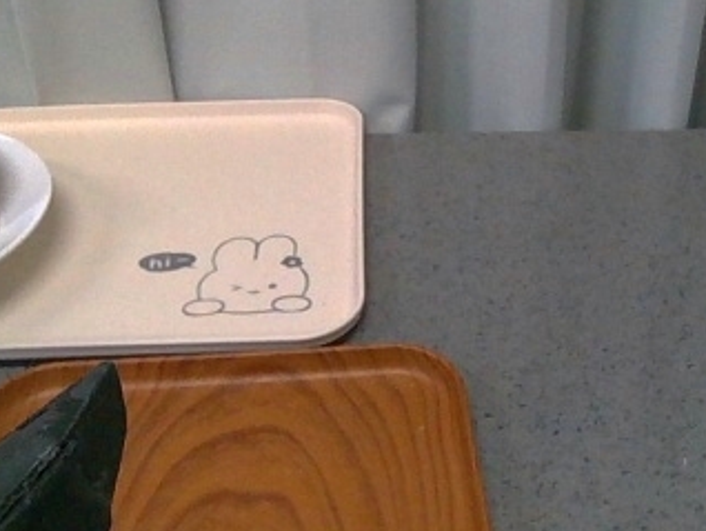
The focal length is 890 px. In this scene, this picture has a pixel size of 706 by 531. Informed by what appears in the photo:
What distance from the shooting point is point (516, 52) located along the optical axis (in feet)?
2.042

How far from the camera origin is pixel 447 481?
0.381 m

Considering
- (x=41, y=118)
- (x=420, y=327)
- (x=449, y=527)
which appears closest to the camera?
(x=449, y=527)

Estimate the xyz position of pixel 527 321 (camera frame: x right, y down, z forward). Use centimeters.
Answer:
(9.3, 2.9, 46.9)

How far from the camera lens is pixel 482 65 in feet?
2.087

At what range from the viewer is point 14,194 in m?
0.557

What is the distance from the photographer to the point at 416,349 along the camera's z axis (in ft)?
1.423

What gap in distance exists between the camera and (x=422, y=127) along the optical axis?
673 millimetres

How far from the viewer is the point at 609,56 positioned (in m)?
0.643

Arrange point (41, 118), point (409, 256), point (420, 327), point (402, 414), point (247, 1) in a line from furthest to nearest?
point (41, 118) → point (247, 1) → point (409, 256) → point (420, 327) → point (402, 414)

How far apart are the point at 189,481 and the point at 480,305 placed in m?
0.180

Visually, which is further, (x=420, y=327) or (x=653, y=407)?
(x=420, y=327)

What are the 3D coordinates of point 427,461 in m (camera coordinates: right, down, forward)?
(0.033, 0.084, 0.391)

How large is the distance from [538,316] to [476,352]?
0.045 m

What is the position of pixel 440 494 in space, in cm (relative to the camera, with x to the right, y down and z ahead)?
(3.7, 9.5, 37.6)

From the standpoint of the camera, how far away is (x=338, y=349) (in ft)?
1.440

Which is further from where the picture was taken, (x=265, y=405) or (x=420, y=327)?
(x=420, y=327)

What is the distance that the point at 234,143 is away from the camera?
634 millimetres

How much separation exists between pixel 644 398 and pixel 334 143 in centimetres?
30.0

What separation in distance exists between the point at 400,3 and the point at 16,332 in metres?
0.325

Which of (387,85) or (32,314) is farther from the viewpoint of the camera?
(387,85)

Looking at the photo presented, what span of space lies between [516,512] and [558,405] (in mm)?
66

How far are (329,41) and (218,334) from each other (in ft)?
0.830
